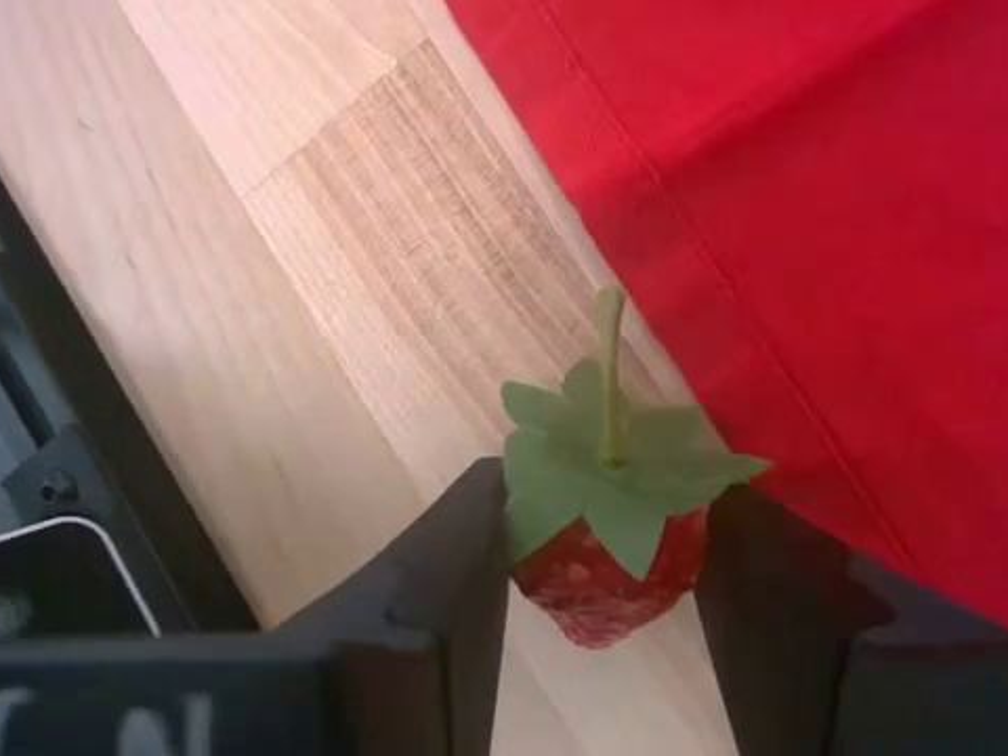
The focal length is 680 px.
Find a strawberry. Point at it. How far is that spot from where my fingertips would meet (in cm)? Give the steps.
Where the fingertips would meet: at (612, 489), depth ≈ 10.9 cm
Strawberry: at (616, 475), depth ≈ 9.5 cm
Ahead = object depth − fingertip depth = 9.5 − 10.9 = -1.4 cm
Right of the fingertips ≈ -0.1 cm
Down from the fingertips ≈ -0.4 cm
Straight-line distance = √(ahead² + right² + down²) = √((-1.4)² + (-0.1)² + (-0.4)²) = 1.5 cm
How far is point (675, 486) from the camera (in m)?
0.09
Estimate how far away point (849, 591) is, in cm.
6.2
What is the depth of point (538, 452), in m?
0.10
